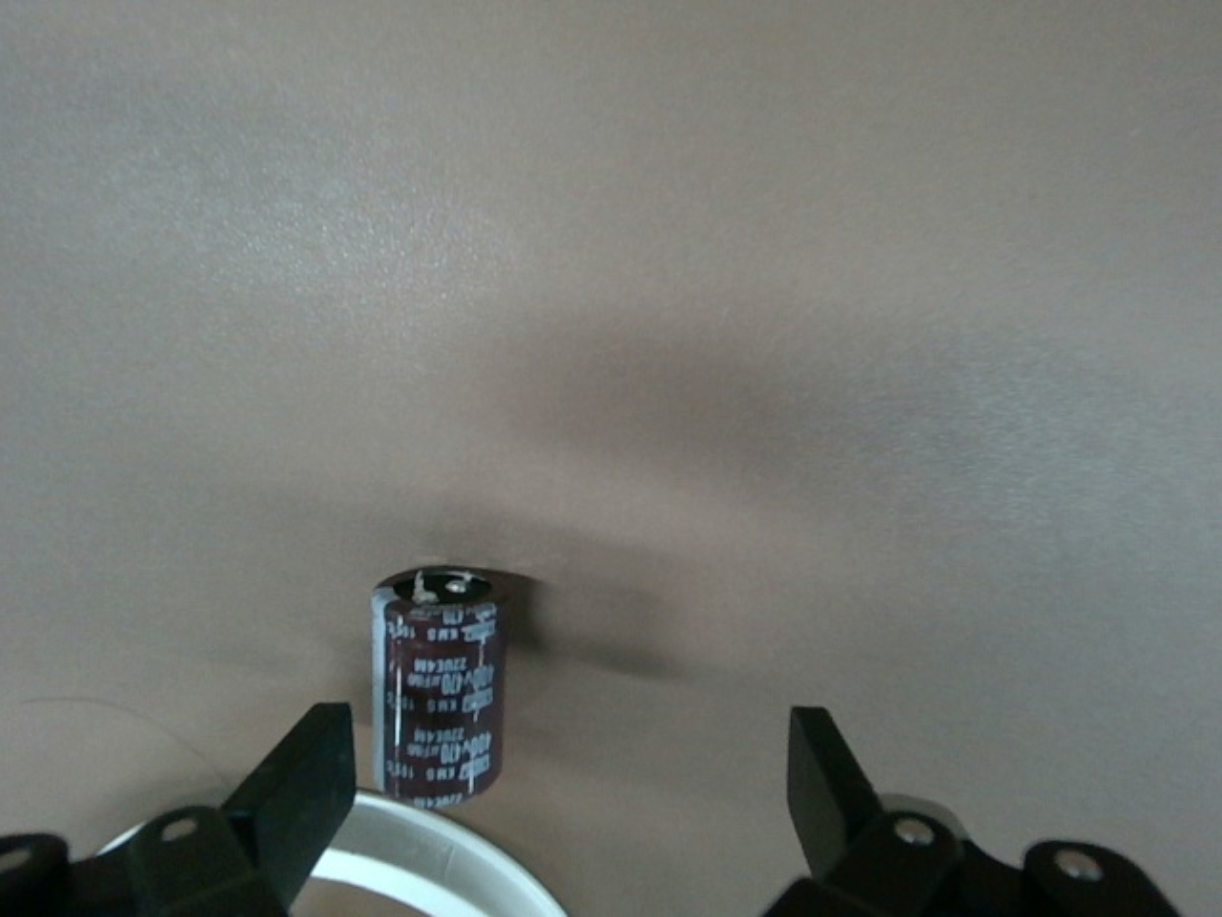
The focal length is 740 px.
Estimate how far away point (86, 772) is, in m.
0.191
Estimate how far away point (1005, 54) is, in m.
0.160
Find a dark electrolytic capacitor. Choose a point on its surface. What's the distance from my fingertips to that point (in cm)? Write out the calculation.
Where the fingertips would meet: at (570, 746), depth ≈ 16.4 cm
Dark electrolytic capacitor: at (440, 616), depth ≈ 15.4 cm
Forward = object depth − fingertip depth = 15.4 − 16.4 = -1.0 cm
Right of the fingertips ≈ -2.7 cm
Down from the fingertips ≈ -3.1 cm
Total distance = √(forward² + right² + down²) = √((-1.0)² + (-2.7)² + (-3.1)²) = 4.2 cm
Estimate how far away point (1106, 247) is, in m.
0.168
